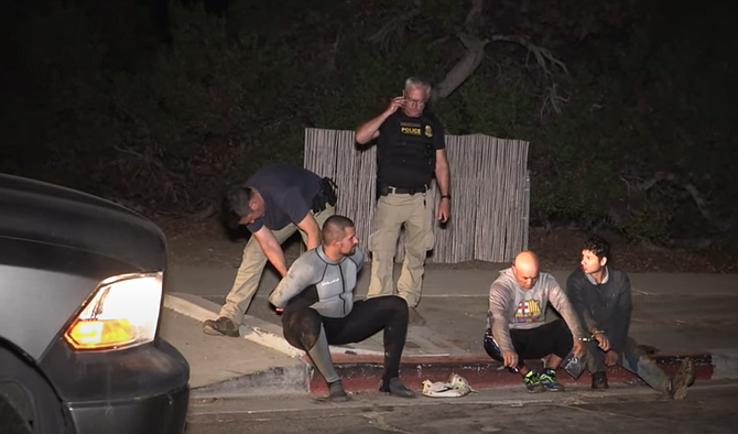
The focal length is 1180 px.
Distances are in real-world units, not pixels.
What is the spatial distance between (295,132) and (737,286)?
512 cm

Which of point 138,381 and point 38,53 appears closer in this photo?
point 138,381

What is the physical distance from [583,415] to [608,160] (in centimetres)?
689

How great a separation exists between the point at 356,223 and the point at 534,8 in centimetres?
398

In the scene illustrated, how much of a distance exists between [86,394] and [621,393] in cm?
508

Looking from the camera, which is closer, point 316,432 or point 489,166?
point 316,432

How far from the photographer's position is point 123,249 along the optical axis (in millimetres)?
4316

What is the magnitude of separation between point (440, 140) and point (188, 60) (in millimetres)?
5323

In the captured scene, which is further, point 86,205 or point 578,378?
point 578,378

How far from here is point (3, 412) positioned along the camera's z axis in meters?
4.00

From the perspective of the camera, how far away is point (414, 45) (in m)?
14.5

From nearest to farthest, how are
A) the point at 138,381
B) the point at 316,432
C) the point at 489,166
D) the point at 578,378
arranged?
the point at 138,381 → the point at 316,432 → the point at 578,378 → the point at 489,166

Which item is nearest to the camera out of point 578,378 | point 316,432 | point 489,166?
point 316,432

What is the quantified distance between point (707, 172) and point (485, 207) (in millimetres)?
2754

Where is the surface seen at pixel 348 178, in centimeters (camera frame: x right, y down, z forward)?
(-21, -40, 1230)

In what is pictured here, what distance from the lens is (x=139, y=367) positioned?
167 inches

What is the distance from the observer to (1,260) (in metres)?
3.91

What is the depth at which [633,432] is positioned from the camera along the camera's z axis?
7062 millimetres

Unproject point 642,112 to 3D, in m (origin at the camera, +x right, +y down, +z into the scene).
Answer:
(3.22, -1.22, 13.89)

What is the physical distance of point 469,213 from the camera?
42.8 ft

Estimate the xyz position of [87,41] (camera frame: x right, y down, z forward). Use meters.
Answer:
(-3.48, -2.17, 14.60)

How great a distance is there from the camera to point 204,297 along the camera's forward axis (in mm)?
9961

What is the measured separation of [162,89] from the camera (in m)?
13.7
